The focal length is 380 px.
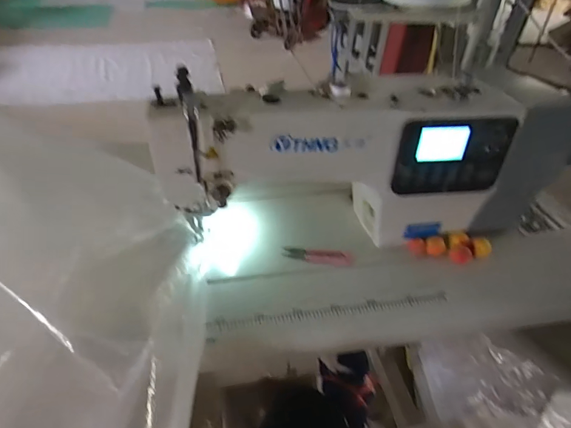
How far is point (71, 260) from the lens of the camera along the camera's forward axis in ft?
1.499

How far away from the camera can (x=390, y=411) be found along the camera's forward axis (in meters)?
1.058

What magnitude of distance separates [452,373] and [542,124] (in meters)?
0.677

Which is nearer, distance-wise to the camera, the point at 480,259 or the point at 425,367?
the point at 480,259

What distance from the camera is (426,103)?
1.481 ft

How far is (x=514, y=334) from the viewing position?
1.075 m

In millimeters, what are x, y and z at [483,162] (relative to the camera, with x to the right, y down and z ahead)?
(251, -65, 497)

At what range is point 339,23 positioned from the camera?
195.5 centimetres

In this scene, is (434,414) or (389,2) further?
(434,414)

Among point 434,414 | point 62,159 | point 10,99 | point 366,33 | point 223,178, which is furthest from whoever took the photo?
point 10,99

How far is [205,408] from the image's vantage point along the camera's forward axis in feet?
3.298

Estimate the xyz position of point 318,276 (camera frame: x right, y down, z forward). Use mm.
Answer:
(47, 92, 557)

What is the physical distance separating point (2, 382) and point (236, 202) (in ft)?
1.341

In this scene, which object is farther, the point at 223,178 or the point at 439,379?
the point at 439,379

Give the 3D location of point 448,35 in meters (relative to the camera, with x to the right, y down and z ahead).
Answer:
(0.402, -0.443, 0.963)

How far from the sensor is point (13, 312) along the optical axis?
0.394 meters

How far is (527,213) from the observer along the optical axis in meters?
0.645

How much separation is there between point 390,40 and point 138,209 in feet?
2.933

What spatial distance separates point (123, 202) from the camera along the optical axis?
52.3 cm

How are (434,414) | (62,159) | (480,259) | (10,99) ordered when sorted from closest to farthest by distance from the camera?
(480,259), (62,159), (434,414), (10,99)

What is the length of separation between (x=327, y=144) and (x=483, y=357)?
747 mm

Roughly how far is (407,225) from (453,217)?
68 millimetres

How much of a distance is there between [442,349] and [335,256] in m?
0.634
